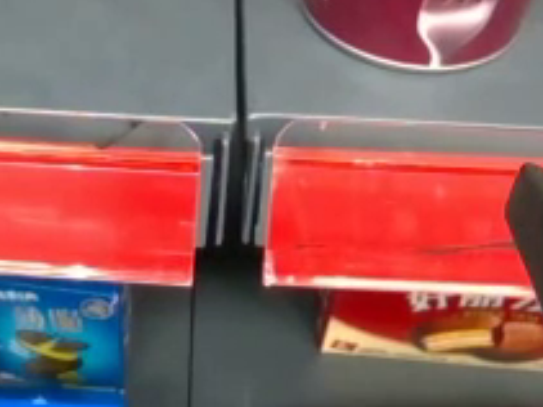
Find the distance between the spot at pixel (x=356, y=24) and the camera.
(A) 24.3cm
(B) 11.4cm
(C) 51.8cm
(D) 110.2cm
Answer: (A) 24.3cm
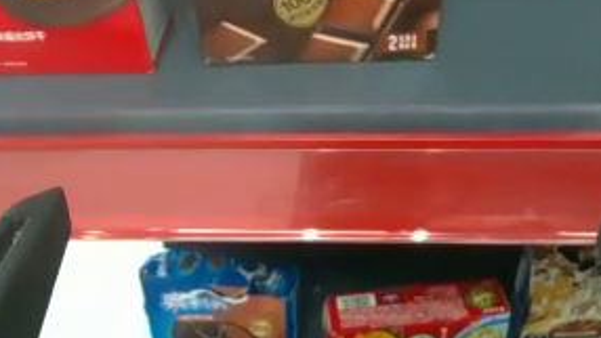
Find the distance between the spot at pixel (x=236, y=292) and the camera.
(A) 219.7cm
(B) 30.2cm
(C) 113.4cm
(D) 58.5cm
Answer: (D) 58.5cm
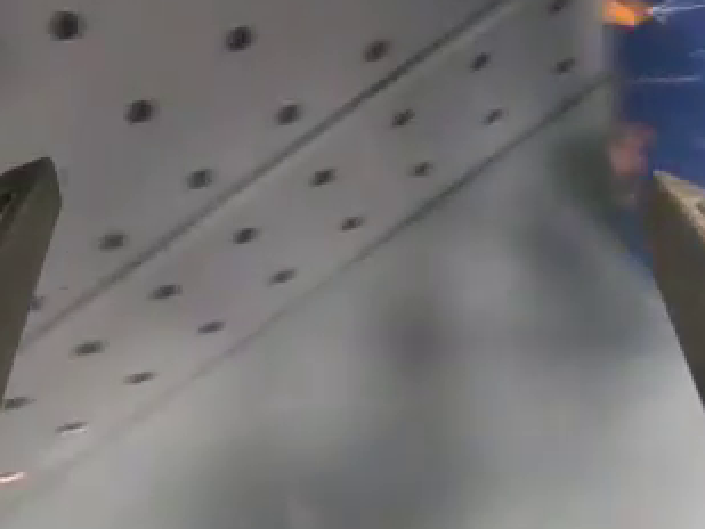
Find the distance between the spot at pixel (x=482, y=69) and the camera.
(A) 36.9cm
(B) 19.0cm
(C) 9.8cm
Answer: (B) 19.0cm
